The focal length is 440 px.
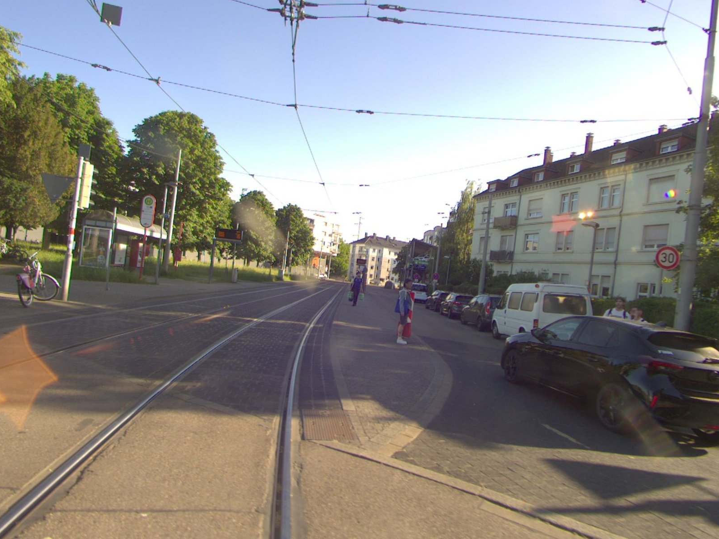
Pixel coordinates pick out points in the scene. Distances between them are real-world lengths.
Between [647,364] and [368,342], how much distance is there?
252 inches

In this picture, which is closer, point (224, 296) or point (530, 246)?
point (224, 296)

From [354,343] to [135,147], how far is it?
32.4 meters

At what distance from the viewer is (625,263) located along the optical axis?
117 feet

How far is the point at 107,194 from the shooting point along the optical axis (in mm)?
45001

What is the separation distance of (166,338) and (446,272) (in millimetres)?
44826

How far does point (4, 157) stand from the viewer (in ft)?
80.8

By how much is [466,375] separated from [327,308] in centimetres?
1299

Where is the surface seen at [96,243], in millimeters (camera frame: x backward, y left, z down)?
(-21076, 12493, -1180)

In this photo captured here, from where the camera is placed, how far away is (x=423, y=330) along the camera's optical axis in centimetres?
1679

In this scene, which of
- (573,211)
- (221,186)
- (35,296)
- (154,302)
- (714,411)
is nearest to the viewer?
(714,411)

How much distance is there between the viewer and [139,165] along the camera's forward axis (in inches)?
1373

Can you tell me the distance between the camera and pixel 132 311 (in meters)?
11.5

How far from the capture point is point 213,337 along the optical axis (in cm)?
917

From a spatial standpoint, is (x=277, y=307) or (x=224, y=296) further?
(x=224, y=296)

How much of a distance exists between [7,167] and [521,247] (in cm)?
4310

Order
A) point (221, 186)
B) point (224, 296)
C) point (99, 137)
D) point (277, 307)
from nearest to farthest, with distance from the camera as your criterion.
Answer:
1. point (277, 307)
2. point (224, 296)
3. point (99, 137)
4. point (221, 186)

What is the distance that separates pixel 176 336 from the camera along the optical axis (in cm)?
858

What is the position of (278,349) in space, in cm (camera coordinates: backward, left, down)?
(-859, 158, 150)

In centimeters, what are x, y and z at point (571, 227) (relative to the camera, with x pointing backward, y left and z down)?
(-4131, -1969, -379)

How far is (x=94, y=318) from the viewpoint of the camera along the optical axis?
9.61 m

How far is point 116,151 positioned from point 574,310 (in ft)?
140

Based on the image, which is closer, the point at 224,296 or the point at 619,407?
the point at 619,407
